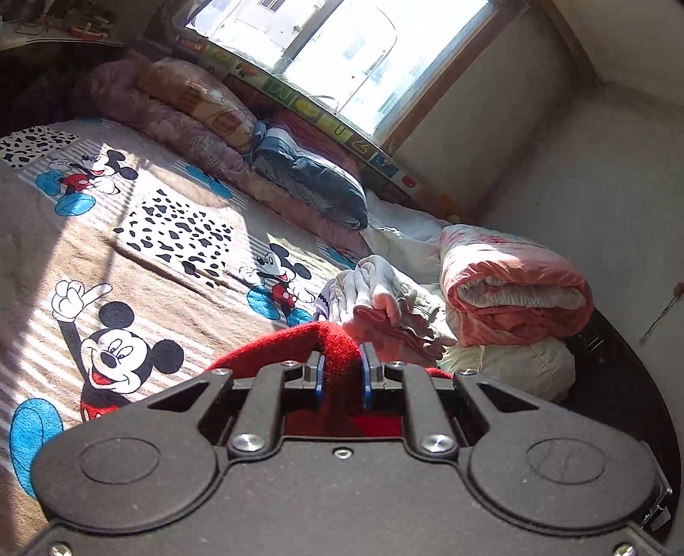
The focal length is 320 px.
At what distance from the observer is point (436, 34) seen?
4.542ft

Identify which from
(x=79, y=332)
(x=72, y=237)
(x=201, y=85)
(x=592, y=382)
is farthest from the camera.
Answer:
(x=201, y=85)

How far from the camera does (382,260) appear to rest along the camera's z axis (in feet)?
1.854

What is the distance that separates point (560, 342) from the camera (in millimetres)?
893

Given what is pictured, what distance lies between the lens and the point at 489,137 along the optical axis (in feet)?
5.599

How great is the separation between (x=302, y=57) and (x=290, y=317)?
1.423 metres

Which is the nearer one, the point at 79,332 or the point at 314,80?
the point at 79,332

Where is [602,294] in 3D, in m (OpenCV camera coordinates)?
(1.173, 0.086, 1.095)

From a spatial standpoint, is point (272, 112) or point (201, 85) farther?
point (272, 112)

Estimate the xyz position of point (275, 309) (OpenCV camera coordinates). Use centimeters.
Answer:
(-15.9, 7.7, 72.8)

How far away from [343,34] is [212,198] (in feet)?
3.937

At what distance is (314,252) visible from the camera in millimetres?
1128

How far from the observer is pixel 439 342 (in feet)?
1.748

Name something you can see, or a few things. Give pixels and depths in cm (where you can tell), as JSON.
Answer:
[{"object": "red garment", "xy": [299, 347]}, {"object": "cartoon-mouse print blanket", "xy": [128, 240], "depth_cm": 55.6}, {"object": "rolled pink quilt", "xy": [513, 287], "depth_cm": 96.6}]

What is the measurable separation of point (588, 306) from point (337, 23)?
1.764 metres

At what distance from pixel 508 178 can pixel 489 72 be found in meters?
0.720

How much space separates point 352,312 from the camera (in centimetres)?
49.9

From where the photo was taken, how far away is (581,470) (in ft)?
0.142
